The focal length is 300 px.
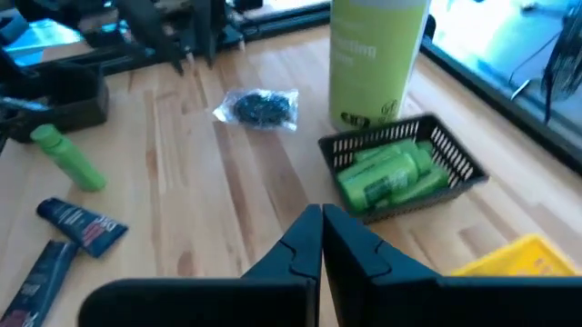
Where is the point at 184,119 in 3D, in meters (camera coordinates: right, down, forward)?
(-0.180, -0.071, 0.472)

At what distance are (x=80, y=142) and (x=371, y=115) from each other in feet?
1.427

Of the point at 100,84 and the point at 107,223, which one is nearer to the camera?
the point at 107,223

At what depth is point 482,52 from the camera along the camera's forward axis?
2.048 metres

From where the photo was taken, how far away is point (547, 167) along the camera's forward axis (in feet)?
1.224

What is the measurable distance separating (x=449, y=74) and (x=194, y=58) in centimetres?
48.1

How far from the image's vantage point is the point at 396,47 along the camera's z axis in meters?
0.310

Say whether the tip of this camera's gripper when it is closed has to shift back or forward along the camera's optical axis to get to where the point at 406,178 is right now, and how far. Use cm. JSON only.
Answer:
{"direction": "forward", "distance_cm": 19.5}

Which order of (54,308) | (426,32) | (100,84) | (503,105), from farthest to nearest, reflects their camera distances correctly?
(426,32) → (100,84) → (503,105) → (54,308)

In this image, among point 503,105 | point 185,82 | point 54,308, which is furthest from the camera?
point 185,82

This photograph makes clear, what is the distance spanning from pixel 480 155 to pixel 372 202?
198mm

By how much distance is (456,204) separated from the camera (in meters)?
0.345

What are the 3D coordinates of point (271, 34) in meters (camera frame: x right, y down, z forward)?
(-0.054, -0.275, 0.629)

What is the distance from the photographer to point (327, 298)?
288mm

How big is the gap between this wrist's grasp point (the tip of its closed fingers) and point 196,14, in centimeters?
24.4

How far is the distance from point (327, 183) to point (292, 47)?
345 mm

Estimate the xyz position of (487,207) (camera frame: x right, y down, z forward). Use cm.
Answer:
(22.2, 5.1, 34.1)

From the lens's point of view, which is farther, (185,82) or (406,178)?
(185,82)

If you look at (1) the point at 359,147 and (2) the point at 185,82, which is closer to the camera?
(1) the point at 359,147

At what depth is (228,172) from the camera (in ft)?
1.299

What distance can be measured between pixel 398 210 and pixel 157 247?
268 mm

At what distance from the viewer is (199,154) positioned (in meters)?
0.420

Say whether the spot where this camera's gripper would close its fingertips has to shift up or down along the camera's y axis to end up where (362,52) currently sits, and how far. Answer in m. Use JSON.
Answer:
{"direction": "up", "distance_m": 0.140}

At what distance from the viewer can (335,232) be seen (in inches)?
3.21

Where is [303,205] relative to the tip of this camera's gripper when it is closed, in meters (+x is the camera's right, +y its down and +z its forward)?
(-0.002, 0.032, 0.248)

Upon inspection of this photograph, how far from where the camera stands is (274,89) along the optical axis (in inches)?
20.06

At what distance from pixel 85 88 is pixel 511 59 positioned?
7.880ft
